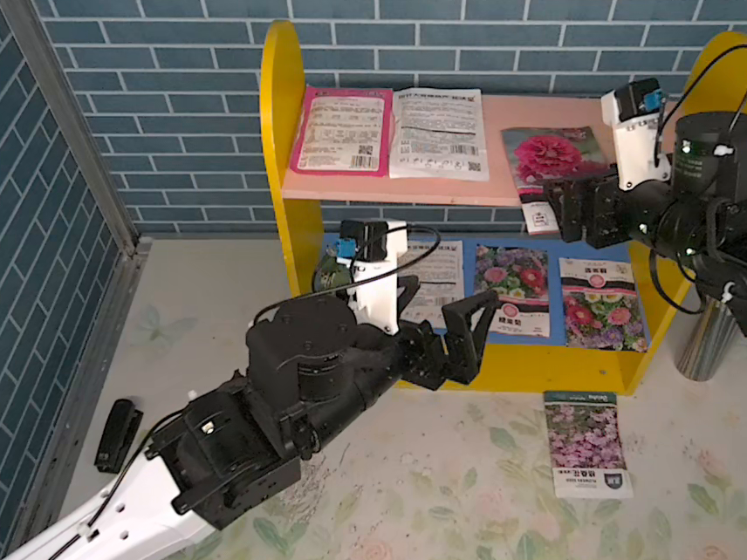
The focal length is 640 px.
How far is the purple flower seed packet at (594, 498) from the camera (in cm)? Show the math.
Opposite edges: (555, 498), (632, 499)
True span ≈ 10.8 cm
Apparent span = √((632 - 555)² + (499 - 498)²) = 77 px
Distance from the camera = focal length × true span / apparent span = 640 × 10.8 / 77 = 89.8 cm
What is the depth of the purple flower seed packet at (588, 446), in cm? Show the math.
Opposite edges: (582, 394), (594, 499)
True span ≈ 15.9 cm
Apparent span = √((594 - 582)² + (499 - 394)²) = 106 px
Distance from the camera = focal length × true span / apparent span = 640 × 15.9 / 106 = 96.0 cm
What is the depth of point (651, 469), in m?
0.942
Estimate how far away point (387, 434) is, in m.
0.975
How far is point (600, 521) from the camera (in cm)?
89.5
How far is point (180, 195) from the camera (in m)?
1.193
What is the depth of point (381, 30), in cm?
95.1
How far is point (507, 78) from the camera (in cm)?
101.1
